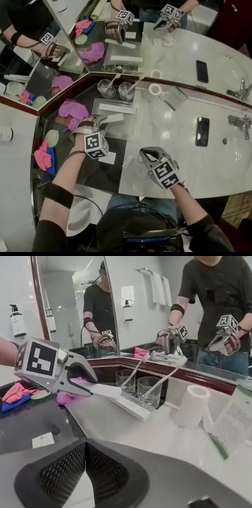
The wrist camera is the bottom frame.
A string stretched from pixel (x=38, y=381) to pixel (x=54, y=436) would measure 20.5 cm.
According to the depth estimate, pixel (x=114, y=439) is 22.2 cm from the camera.
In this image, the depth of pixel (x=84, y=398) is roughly 35.6 cm.
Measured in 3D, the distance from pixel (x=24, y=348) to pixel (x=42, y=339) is 3.4 cm.
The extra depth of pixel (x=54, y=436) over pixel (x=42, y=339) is 10.9 cm.
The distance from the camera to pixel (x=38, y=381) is 14.4 cm.
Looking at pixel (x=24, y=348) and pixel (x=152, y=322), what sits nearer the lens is pixel (x=24, y=348).
